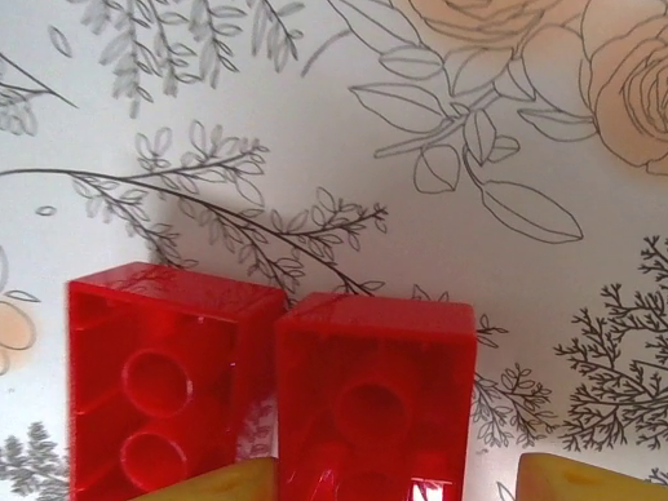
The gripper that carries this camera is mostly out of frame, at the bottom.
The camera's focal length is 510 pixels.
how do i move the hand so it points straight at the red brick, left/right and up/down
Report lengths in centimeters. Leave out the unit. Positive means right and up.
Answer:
-0.5, +1.2
